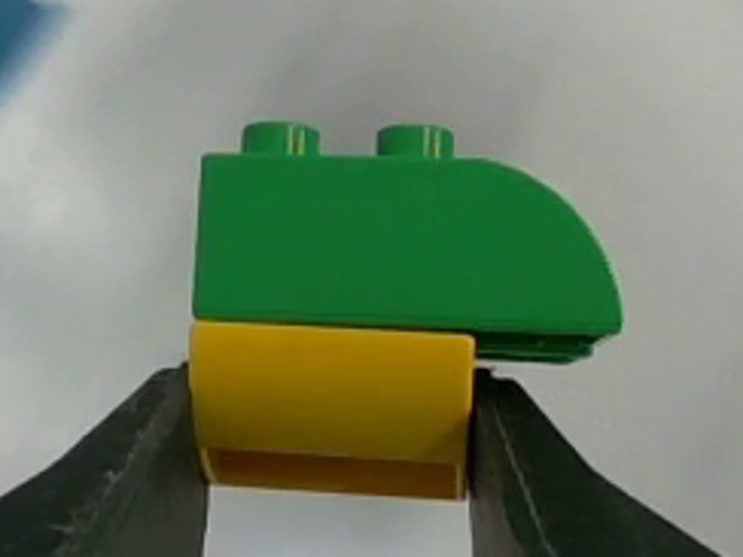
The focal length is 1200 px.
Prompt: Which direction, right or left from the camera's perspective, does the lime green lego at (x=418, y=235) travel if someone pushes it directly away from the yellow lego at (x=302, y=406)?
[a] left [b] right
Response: [b] right

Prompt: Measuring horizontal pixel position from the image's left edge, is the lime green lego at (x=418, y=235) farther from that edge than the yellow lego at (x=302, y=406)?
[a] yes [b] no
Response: [a] yes

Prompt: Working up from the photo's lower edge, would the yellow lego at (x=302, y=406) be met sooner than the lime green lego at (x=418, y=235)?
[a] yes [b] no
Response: [a] yes

